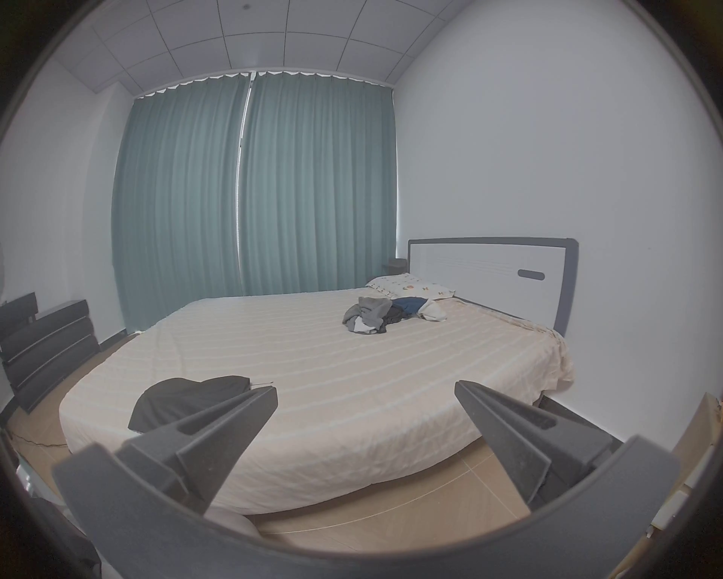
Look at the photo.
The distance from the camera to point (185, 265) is 153.8 cm.
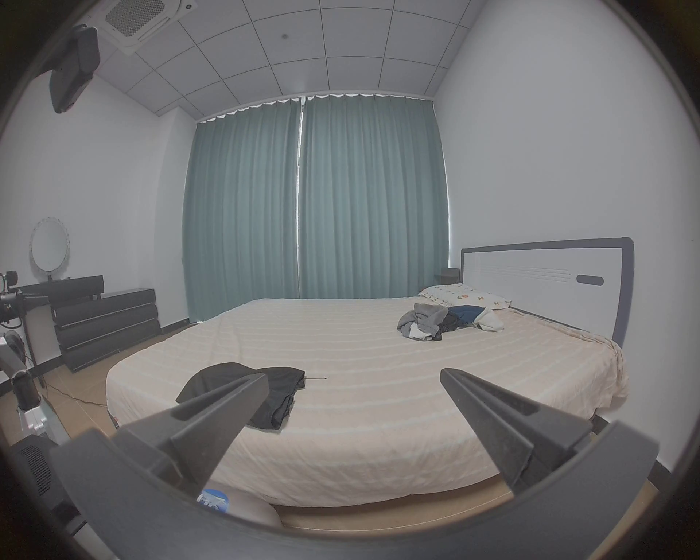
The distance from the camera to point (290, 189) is 190.9 cm.
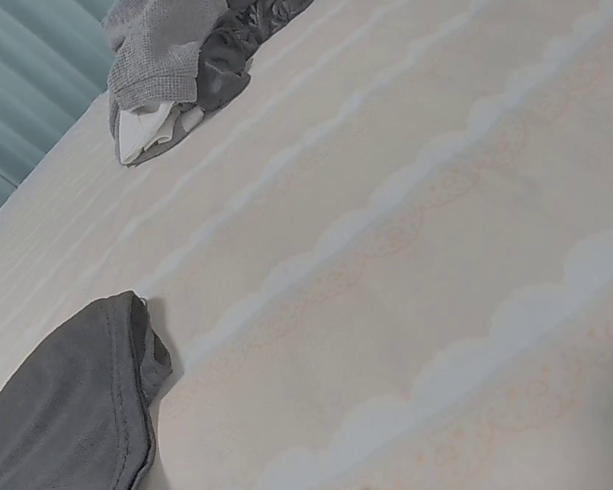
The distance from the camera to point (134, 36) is 30.0 cm.
